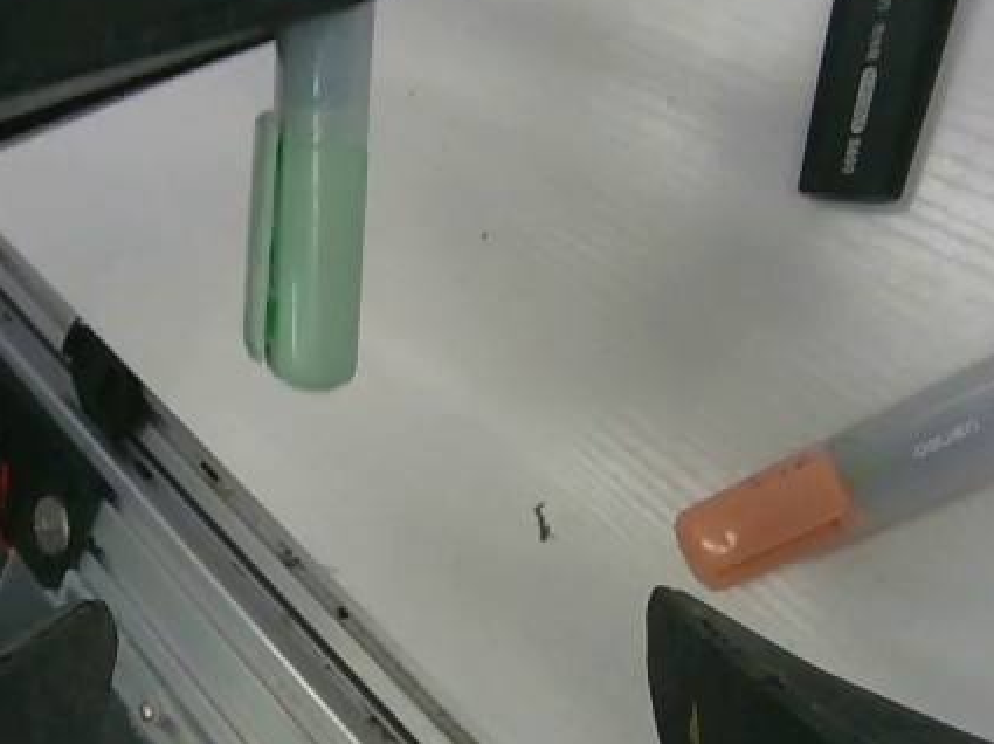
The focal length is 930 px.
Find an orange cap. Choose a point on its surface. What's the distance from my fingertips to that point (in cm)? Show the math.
Where the fingertips would meet: pixel (376, 615), depth ≈ 14.9 cm
Orange cap: pixel (775, 518), depth ≈ 22.0 cm
Forward = object depth - fingertip depth = 22.0 - 14.9 = 7.1 cm
Right of the fingertips ≈ 9.3 cm
Down from the fingertips ≈ -1.4 cm
Straight-line distance = √(forward² + right² + down²) = √(7.1² + 9.3² + (-1.4)²) = 11.8 cm
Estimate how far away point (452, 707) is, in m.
0.306
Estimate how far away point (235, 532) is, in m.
0.372
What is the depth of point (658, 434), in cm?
25.4
